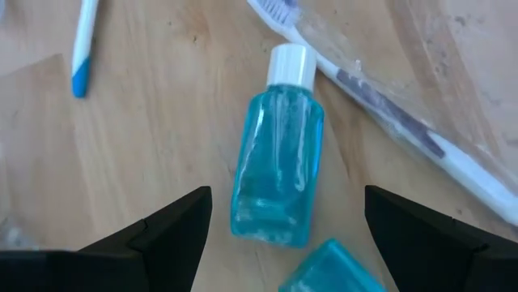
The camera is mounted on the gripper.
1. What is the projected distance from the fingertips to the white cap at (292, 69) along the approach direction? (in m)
0.032 m
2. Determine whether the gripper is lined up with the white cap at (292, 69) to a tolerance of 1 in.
nope
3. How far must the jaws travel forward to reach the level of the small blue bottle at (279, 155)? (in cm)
0.9 cm
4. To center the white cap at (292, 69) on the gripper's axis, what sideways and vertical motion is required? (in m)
right by 0.005 m, up by 0.048 m
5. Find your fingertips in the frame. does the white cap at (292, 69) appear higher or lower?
higher
